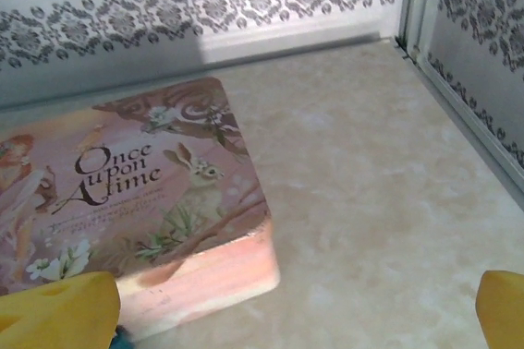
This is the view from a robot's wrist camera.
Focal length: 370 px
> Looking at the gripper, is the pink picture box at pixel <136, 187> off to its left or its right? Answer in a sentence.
To bring the tool in line with the pink picture box at pixel <136, 187>, nudge it left.
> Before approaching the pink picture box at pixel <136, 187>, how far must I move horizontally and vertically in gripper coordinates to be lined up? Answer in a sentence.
Move the gripper 0.109 m to the left and 0.056 m down.
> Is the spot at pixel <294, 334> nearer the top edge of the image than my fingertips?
No.
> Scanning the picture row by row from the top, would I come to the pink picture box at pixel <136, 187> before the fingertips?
Yes.
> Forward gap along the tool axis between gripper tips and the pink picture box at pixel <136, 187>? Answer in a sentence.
Along the gripper's pointing direction, the pink picture box at pixel <136, 187> lies ahead of the fingertips by 0.143 m.
